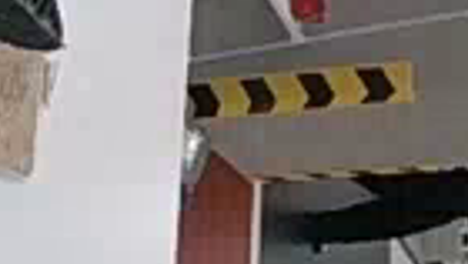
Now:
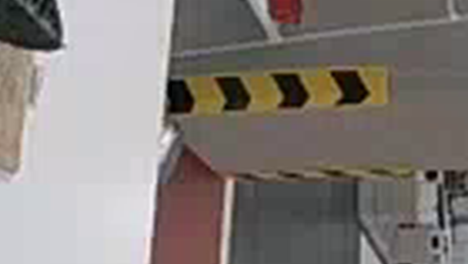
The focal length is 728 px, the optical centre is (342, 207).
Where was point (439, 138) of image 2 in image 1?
[467, 133]
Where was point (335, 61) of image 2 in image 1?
[360, 59]
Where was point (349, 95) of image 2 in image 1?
[375, 92]
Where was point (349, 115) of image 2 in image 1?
[375, 112]
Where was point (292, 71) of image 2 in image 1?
[317, 71]
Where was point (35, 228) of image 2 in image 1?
[52, 233]
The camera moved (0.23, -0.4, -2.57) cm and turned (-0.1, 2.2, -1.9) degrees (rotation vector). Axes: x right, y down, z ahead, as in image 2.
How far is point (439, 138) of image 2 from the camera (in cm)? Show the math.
Same point in image 1: (467, 133)
Lens distortion: small
Corrected for the turn = (467, 133) rotated by (0.1, -2.2, 1.9) degrees = (441, 136)
Parallax in x = 441 - 439 = 2 px, too small to triangulate
Depth by eye ≈ 257.1 cm
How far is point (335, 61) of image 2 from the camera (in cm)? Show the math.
Same point in image 1: (360, 59)
Lens distortion: small
Corrected for the turn = (360, 59) rotated by (0.1, -2.2, 1.9) degrees = (337, 58)
Parallax in y = 58 - 61 = -3 px, too small to triangulate
Depth by eye ≈ 224.3 cm
